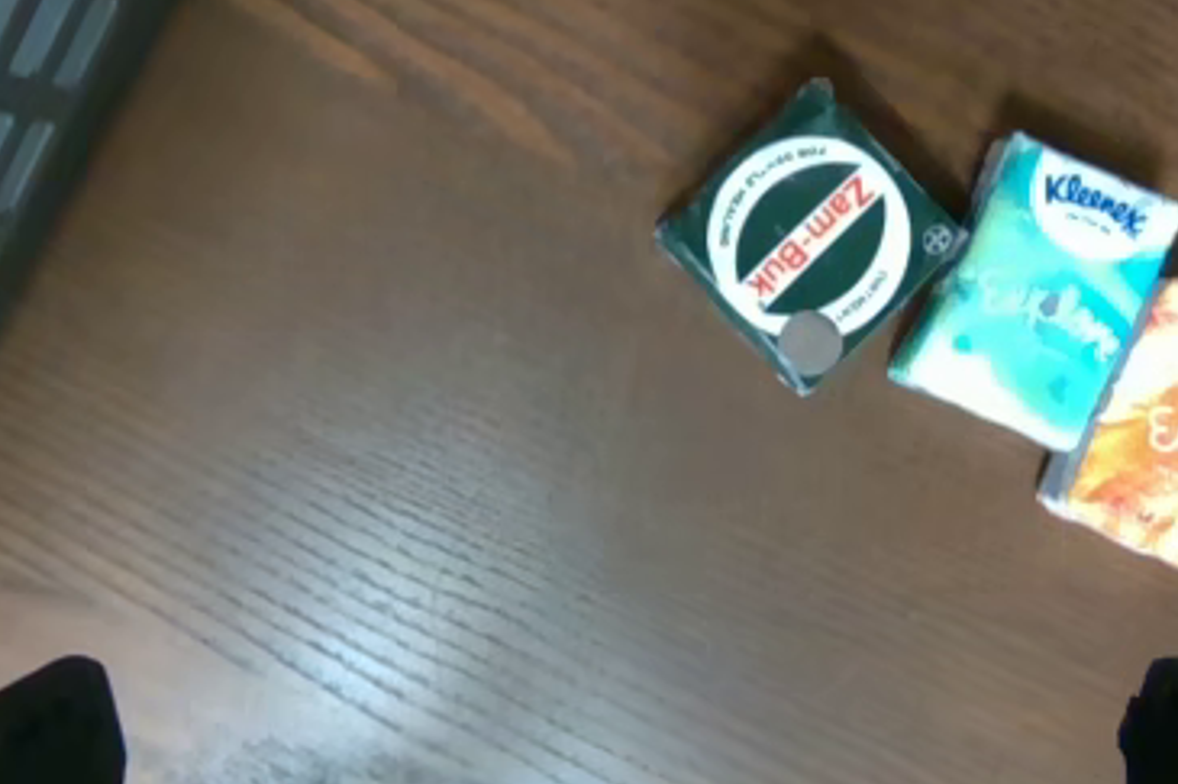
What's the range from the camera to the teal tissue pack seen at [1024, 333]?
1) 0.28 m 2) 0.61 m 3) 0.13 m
1)
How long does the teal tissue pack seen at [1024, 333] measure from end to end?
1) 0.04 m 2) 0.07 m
2)
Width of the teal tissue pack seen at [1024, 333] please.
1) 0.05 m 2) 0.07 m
1)
